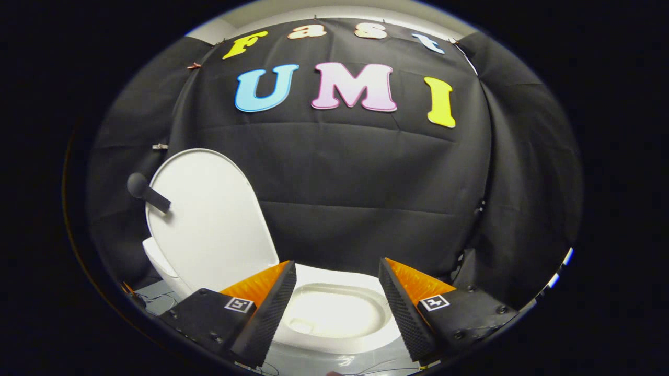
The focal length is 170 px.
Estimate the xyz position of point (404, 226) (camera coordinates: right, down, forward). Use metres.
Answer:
(0.300, 0.168, 0.736)

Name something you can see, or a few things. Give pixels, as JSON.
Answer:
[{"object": "white toilet lid", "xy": [209, 219]}, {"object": "dark knob handle", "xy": [143, 190]}, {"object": "grey floor", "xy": [157, 300]}]

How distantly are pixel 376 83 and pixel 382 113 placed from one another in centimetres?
17.7

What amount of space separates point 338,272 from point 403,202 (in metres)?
0.439

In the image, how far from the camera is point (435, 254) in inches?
30.54

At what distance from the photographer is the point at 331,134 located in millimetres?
662

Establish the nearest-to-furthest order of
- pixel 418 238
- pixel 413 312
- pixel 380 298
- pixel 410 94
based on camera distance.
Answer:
1. pixel 413 312
2. pixel 380 298
3. pixel 410 94
4. pixel 418 238

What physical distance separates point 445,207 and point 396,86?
2.247 feet

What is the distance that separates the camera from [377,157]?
0.676m

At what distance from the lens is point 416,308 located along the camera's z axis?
0.070 meters

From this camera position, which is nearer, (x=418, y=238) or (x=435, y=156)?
(x=435, y=156)

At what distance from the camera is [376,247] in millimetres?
761

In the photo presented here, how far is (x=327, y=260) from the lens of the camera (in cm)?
78.1

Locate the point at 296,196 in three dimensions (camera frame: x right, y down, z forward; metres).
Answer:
(-0.182, 0.008, 0.712)

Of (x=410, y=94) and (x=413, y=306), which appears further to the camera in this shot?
(x=410, y=94)

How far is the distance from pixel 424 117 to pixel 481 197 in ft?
1.885

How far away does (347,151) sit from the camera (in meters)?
0.675

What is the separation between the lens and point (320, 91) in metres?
0.618
